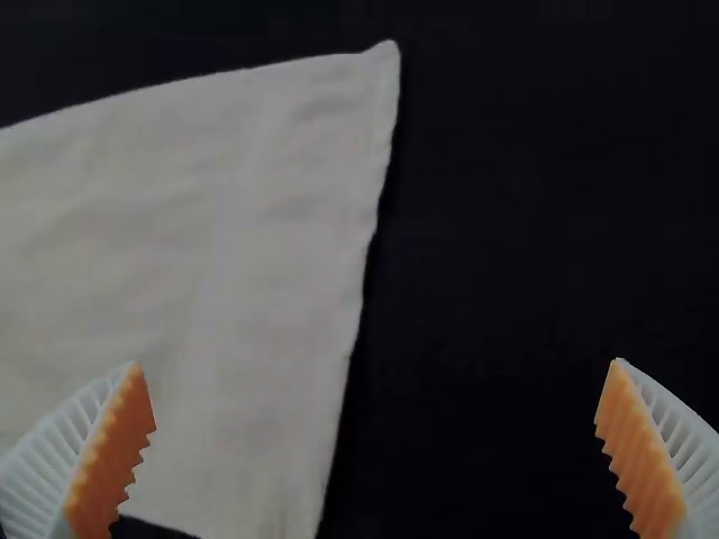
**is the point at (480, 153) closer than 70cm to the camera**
yes

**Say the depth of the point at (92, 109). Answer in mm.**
408mm

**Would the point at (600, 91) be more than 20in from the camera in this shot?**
no

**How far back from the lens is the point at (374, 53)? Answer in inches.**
13.9in

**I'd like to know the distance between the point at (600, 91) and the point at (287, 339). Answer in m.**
0.207m

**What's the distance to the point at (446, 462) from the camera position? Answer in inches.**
8.8in

